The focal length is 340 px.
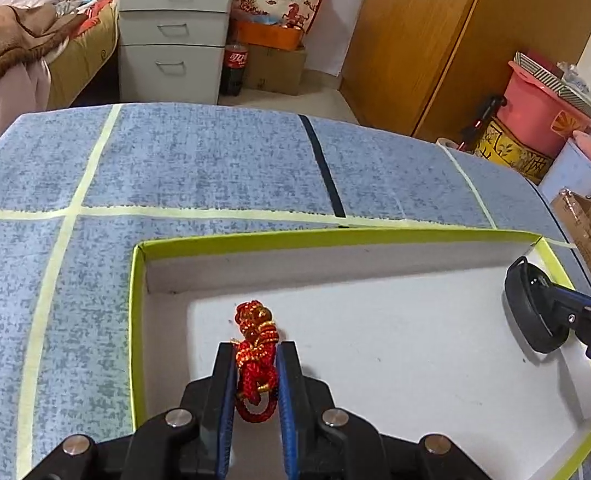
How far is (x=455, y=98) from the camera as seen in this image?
0.91 metres

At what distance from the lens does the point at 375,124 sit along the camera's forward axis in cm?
127.8

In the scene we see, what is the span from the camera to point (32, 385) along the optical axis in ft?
0.31

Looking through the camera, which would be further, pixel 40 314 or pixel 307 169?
pixel 307 169

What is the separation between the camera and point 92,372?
10.7cm

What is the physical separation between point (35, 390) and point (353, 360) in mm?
138

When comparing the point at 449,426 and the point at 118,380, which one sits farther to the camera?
the point at 449,426

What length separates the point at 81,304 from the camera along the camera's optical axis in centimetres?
12.4

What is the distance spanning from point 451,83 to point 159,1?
953 mm

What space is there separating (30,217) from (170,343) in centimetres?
11.2

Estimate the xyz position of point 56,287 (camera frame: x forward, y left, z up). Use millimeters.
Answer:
(125, 109, -20)

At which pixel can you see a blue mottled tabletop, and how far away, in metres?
(205, 163), 0.206 metres

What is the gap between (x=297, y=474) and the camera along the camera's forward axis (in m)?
0.06

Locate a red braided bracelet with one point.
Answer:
(256, 358)

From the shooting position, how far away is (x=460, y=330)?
0.17 metres

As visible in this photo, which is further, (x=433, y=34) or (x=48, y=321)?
(x=433, y=34)

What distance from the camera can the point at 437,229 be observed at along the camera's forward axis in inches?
6.86

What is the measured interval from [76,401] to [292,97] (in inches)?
61.21

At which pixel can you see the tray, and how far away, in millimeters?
(369, 240), 160 millimeters

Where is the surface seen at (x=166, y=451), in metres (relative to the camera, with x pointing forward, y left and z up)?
(0.057, 0.026, -0.045)
